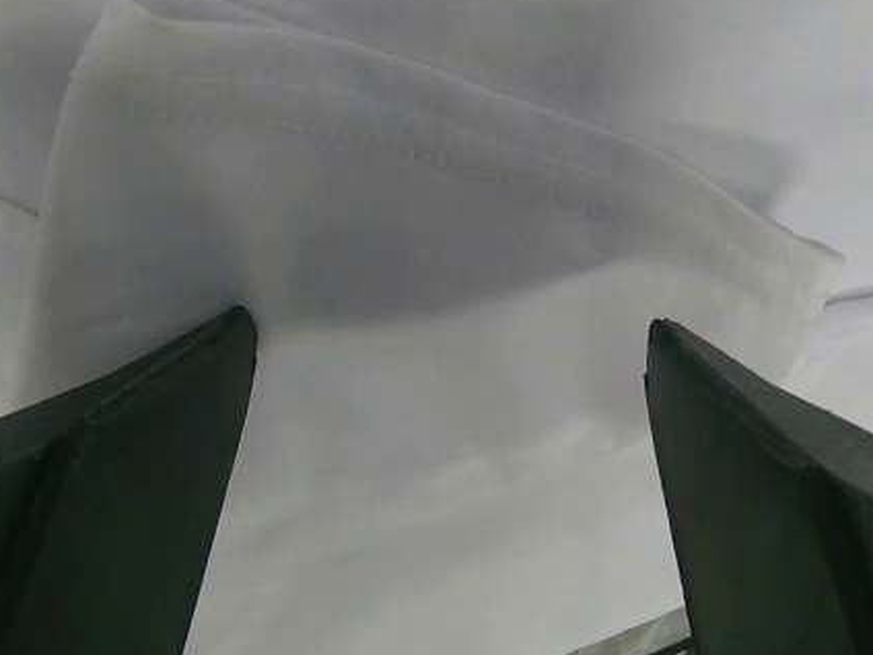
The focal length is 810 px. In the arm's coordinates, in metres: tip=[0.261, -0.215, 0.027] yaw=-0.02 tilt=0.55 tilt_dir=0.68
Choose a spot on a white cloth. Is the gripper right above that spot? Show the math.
White cloth: pixel (454, 258)
Where the gripper would land: (413, 288)
Gap right in the picture: about 0.009 m
Gap up in the picture: about 0.004 m
Picture right, in the arm's axes = (cos(yaw), sin(yaw)) = (cos(-0.02), sin(-0.02)) = (1.000, -0.020)
Picture up, in the arm's axes = (-sin(yaw), cos(yaw)) = (0.020, 1.000)
Move = gap right * picture right + gap up * picture up = 0.009 * (1.000, -0.020) + 0.004 * (0.020, 1.000) = (0.009, 0.004) m
New position = tip + move = (0.261, -0.215) + (0.009, 0.004) = (0.270, -0.211) m
Distance to move = sqrt(0.009^2 + 0.004^2) = 0.010 m
Lined up (within 0.02 m)? 0.010 < 0.02, so yes
